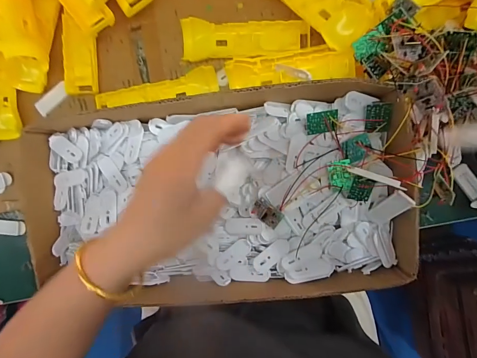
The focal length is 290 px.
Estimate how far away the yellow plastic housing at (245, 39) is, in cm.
38.5
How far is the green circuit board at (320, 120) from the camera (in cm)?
33.3
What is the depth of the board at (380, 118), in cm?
32.6
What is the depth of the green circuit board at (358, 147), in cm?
33.1
